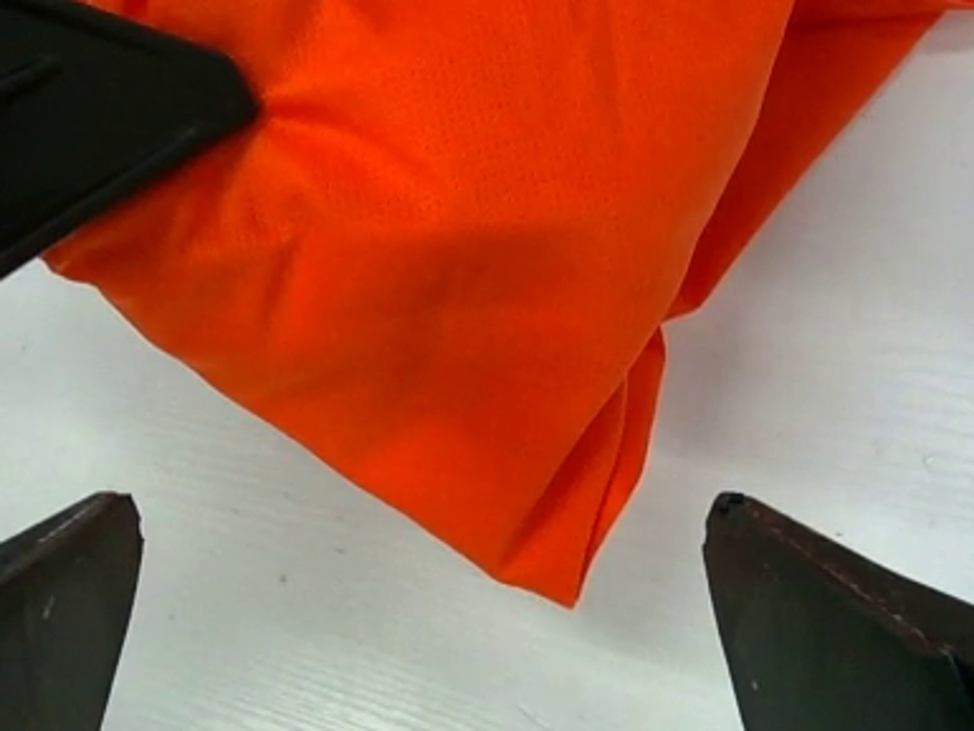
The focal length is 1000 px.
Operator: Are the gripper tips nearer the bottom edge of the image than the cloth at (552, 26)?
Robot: yes
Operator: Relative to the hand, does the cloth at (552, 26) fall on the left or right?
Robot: right
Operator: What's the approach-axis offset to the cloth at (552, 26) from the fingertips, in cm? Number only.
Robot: 7.4
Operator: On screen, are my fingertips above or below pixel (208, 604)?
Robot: above
